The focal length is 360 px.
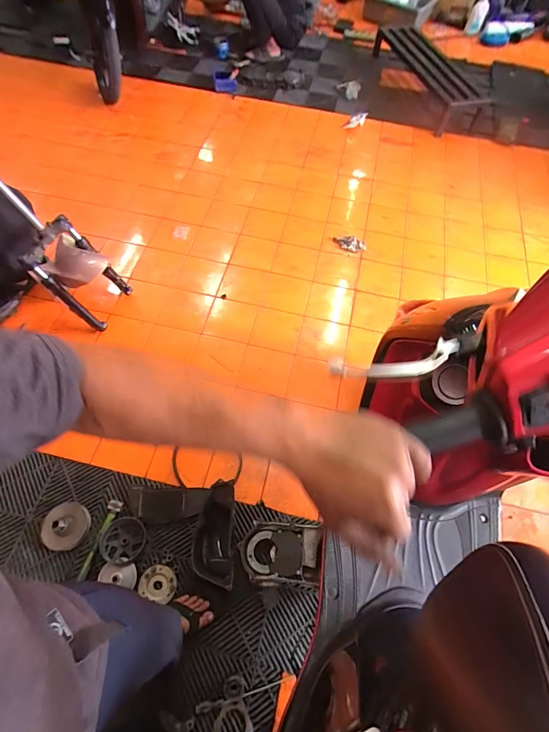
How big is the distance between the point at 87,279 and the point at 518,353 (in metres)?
1.381

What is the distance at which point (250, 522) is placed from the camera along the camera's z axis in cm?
115.4

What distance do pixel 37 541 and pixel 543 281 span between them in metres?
1.416

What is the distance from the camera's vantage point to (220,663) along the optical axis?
39.57 inches

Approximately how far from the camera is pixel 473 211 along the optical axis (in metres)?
1.792

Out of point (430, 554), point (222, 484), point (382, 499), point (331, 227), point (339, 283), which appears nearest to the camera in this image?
point (382, 499)

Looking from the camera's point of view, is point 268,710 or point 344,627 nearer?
point 344,627

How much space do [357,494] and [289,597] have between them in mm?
1021

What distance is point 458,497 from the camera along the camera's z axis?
2.760 feet

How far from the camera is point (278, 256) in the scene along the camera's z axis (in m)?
1.756

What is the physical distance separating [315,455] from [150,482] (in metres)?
1.098

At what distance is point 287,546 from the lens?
44.00 inches

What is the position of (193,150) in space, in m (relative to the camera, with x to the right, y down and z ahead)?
(-0.498, -1.321, 2.217)

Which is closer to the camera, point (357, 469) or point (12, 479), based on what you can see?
point (357, 469)

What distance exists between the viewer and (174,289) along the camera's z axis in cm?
161.8

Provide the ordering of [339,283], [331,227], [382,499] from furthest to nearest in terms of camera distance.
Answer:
1. [331,227]
2. [339,283]
3. [382,499]

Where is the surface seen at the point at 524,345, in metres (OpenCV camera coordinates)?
(0.202, -0.017, 0.292)

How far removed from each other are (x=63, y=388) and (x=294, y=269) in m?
1.569

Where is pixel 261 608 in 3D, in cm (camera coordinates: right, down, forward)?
(-3.7, 70.7, 105.6)

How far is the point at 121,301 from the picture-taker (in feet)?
5.347

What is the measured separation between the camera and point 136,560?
111.3 centimetres

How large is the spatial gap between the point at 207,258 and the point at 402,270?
0.934 m

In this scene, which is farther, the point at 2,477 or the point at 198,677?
the point at 2,477
